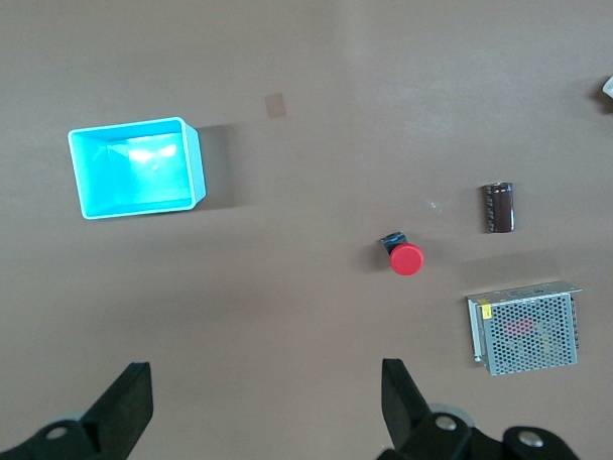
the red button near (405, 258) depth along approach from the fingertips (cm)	29
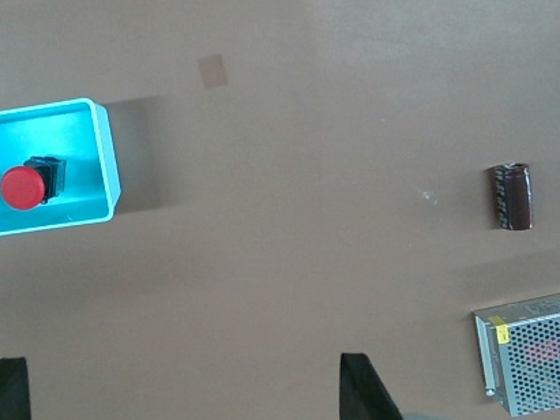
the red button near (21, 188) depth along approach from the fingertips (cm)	29
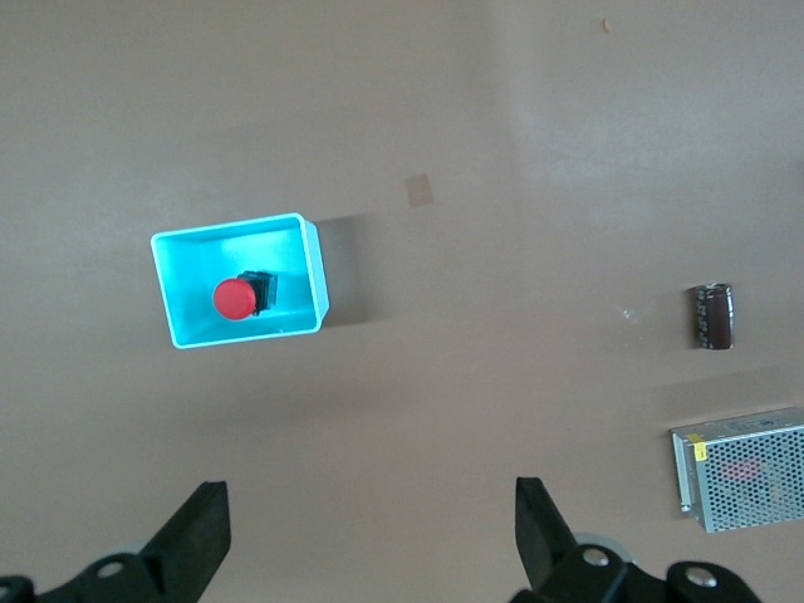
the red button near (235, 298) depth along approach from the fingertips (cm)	28
